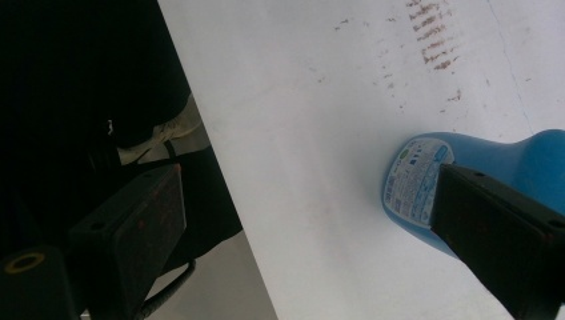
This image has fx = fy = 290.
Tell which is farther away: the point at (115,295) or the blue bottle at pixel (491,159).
The blue bottle at pixel (491,159).

